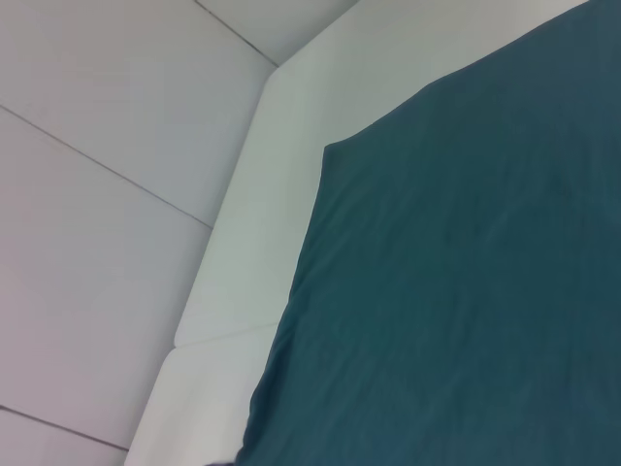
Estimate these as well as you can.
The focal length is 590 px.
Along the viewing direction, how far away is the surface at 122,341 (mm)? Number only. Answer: 901
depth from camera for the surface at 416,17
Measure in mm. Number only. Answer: 806
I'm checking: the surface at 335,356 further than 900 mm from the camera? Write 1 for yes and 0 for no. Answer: 0
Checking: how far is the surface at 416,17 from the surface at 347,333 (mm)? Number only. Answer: 468
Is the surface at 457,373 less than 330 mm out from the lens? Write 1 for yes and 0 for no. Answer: 0
